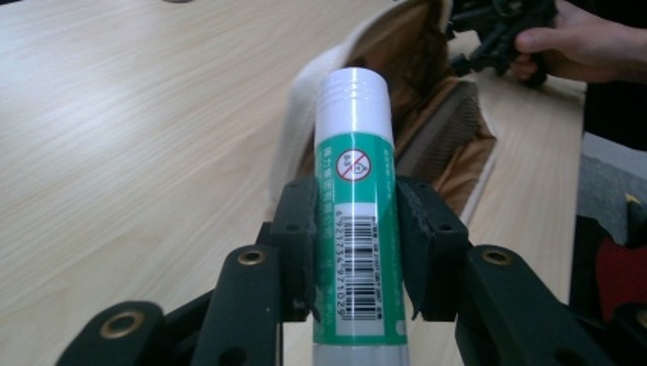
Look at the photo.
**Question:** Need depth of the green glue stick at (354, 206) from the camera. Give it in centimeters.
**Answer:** 9.1 cm

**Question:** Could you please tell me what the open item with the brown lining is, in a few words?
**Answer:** A pouch or small bag

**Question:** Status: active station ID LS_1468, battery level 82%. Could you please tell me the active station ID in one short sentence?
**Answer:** The active station ID is LS_1468.

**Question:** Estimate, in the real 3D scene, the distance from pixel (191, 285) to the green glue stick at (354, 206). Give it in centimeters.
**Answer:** 14.2 cm

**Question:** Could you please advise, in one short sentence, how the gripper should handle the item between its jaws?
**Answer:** Hold it firmly around the middle without squeezing too hard.

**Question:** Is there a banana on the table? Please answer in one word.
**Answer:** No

